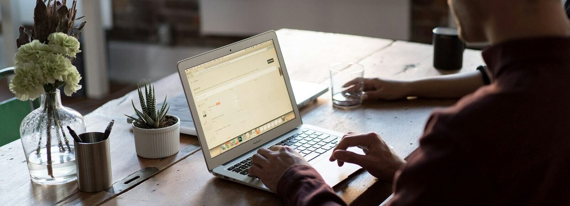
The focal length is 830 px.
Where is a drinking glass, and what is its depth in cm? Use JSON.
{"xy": [346, 84], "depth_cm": 191.0}
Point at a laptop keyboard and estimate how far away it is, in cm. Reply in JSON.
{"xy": [300, 145], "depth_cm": 162.6}
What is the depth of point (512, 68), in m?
1.172
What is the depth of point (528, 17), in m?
1.159
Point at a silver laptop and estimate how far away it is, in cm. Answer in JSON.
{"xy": [251, 111], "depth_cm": 160.6}
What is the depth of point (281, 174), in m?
1.433
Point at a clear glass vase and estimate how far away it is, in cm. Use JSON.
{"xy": [51, 141], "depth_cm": 150.8}
